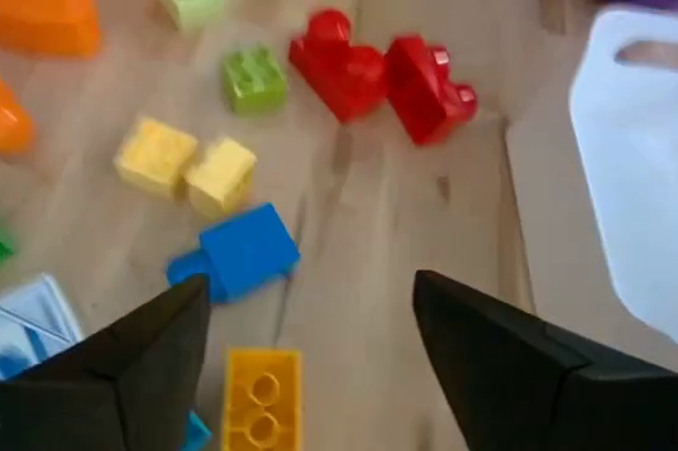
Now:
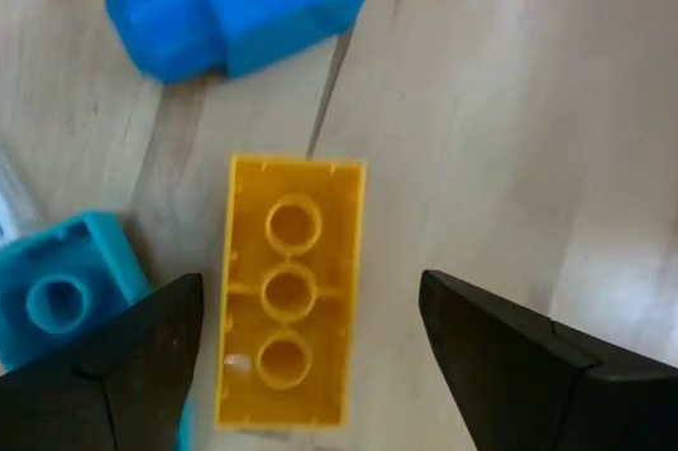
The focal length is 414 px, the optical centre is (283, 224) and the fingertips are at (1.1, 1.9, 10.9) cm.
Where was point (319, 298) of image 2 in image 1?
[281, 433]
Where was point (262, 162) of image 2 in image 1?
[246, 353]
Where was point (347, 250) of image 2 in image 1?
[295, 403]
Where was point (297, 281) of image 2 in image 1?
[269, 421]
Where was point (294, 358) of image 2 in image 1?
out of view
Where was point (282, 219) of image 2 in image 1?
[259, 384]
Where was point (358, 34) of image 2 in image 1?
[295, 273]
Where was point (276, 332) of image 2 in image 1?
out of view
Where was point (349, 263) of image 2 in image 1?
[297, 411]
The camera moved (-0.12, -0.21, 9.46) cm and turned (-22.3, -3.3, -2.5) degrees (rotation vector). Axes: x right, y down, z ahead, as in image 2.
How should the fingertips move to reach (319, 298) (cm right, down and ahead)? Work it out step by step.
Match in image 1: (281, 433)
Lens distortion: small
Corrected for the turn = (281, 433) rotated by (22.3, 3.3, 2.5) degrees = (299, 257)
Shift in y = 257 - 298 = -41 px
Pixels from centre = 257 - 224 = 33 px
Depth = (focal length × move down - pixels from centre × move ahead) / shift = (414 × (-0.21) - 33 × 9.46) / (-41) = (-86.94 - 312.18) / (-41) = -399.12 / (-41) = 9.7 cm
Right of the camera = (x - centre x) × depth / focal length = (319 - 283) × 9.7 / 414 = 0.8 cm
Down from the camera = (y - centre y) × depth / focal length = (298 - 224) × 9.7 / 414 = 1.7 cm
Offset = (right, down, depth) - fingertips = (0.8, 1.7, 9.7) - (1.1, 1.9, 10.9) = (-0.3, -0.2, -1.2) cm
If I closed now, would that point be between the fingertips? yes
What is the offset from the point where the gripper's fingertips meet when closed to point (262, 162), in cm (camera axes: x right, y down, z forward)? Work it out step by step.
Match in image 1: (246, 353)
Lens distortion: small
Corrected for the turn = (246, 353) rotated by (22.3, 3.3, 2.5) degrees = (269, 187)
Shift in y = 187 - 162 = 25 px
Pixels from centre = 187 - 224 = -37 px
Depth = (focal length × move down - pixels from centre × move ahead) / shift = (414 × (-0.21) - (-37) × 9.46) / 25 = (-86.94 - (-350.02)) / 25 = 263.08 / 25 = 10.5 cm
Right of the camera = (x - centre x) × depth / focal length = (262 - 283) × 10.5 / 414 = -0.5 cm
Down from the camera = (y - centre y) × depth / focal length = (162 - 224) × 10.5 / 414 = -1.6 cm
Offset = (right, down, depth) - fingertips = (-0.5, -1.6, 10.5) - (1.1, 1.9, 10.9) = (-1.6, -3.5, -0.4) cm
If I closed now, would that point be between the fingertips? no
